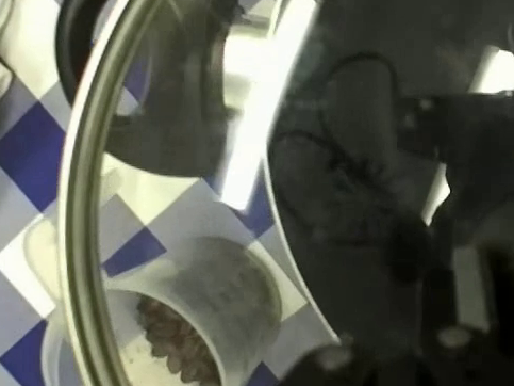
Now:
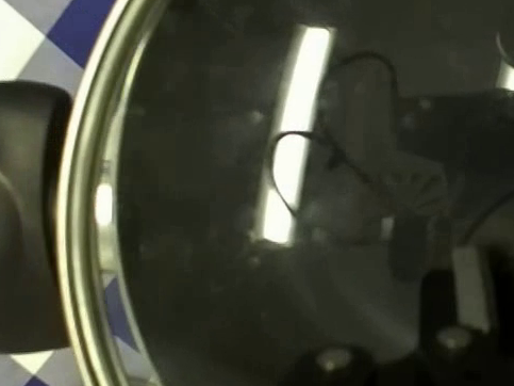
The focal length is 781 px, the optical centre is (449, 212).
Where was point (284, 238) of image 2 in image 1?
hidden
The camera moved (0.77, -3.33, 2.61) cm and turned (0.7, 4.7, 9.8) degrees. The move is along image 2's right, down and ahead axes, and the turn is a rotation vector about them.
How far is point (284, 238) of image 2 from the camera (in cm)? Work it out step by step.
Same point in image 1: hidden, so can't triangulate
Depth by eye: about 20.6 cm
